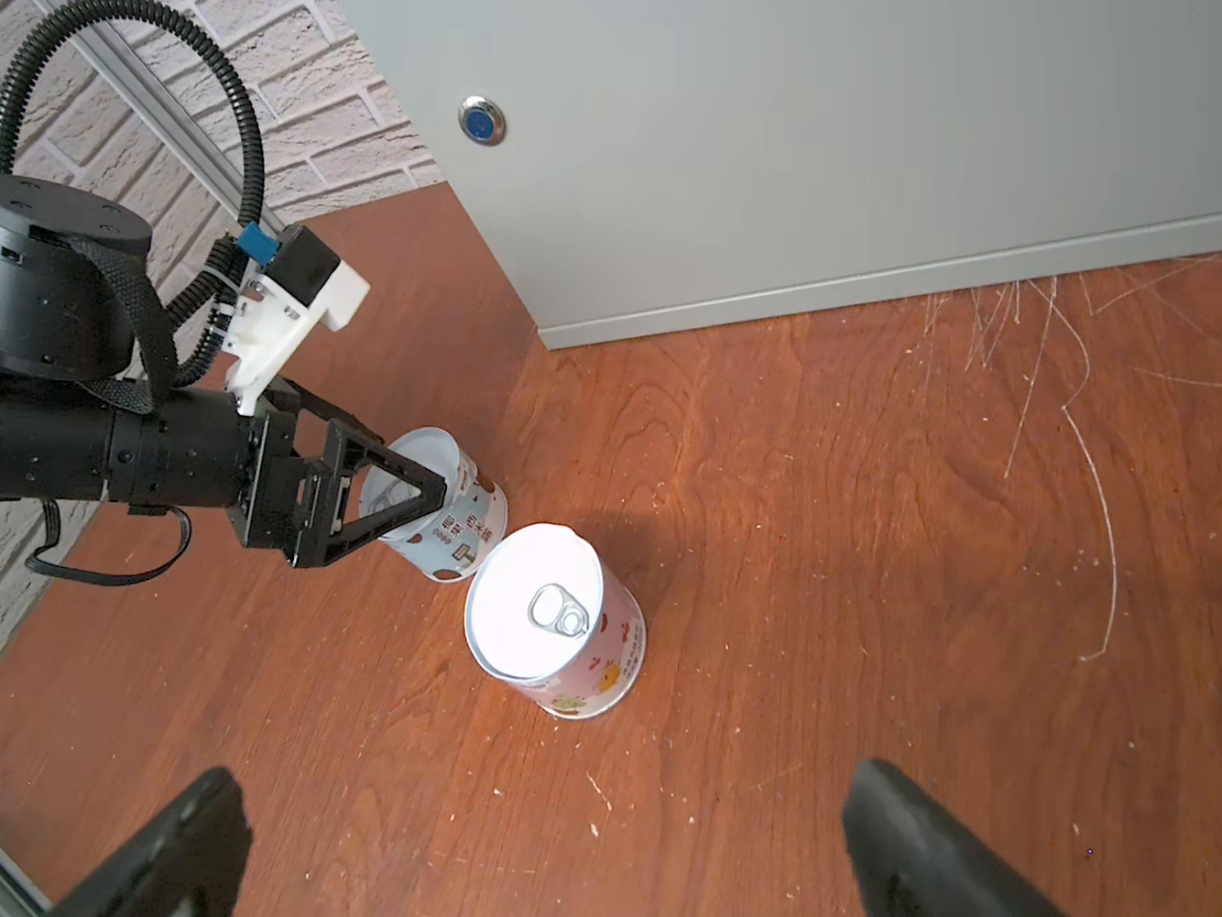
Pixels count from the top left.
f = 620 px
How wide is the short white-lidded can located at (552, 616), for grasping purposes? -> approx. 0.093 meters
Any idea how far the short white-lidded can located at (552, 616) is from the round lock located at (479, 117)? -> approx. 0.251 meters
What is the distance between the camera and the round lock located at (479, 117)? -> approx. 0.338 meters
